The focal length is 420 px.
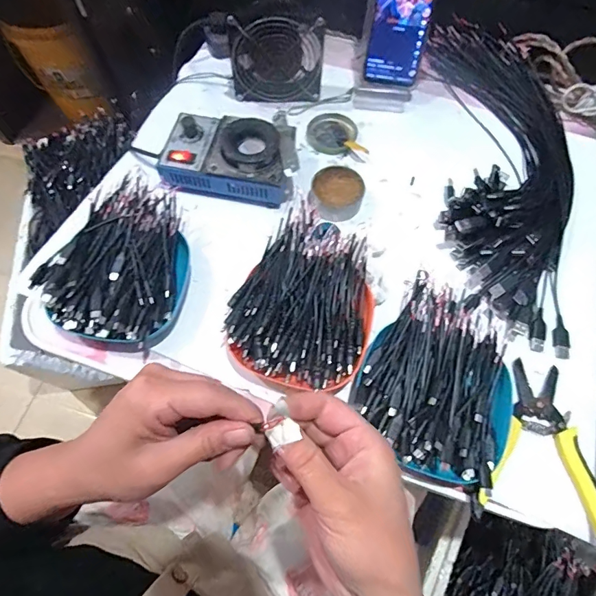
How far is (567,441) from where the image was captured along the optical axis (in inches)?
15.35

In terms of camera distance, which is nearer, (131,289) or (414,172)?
(131,289)

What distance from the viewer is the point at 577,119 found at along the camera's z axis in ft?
1.903

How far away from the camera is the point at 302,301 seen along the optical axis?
16.18 inches

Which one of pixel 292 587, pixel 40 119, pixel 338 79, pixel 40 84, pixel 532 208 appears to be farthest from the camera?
pixel 40 119

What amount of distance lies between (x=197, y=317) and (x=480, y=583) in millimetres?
516

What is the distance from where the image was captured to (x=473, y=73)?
611 millimetres

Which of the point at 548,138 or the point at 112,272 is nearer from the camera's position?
the point at 112,272

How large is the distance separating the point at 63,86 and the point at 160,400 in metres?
1.232

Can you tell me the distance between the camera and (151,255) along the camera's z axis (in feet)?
1.445

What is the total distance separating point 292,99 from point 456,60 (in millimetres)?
251

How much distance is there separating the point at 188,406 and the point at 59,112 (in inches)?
53.43

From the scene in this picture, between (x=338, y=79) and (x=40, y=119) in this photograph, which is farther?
(x=40, y=119)

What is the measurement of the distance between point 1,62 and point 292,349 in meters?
1.166

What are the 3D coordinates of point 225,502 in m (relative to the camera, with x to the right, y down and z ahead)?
(-0.085, 0.239, 0.491)

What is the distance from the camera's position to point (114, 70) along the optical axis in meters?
1.129

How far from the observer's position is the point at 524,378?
0.422m

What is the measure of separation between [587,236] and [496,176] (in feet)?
0.409

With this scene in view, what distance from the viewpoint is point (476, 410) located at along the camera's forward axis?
37.8cm

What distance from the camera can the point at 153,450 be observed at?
0.242 metres

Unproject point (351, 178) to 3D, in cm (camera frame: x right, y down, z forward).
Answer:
(6.6, -14.5, 51.1)

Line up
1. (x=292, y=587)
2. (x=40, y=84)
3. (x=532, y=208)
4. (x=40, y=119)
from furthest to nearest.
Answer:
1. (x=40, y=119)
2. (x=40, y=84)
3. (x=532, y=208)
4. (x=292, y=587)

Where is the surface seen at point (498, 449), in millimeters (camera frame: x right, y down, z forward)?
(176, 133, 369)
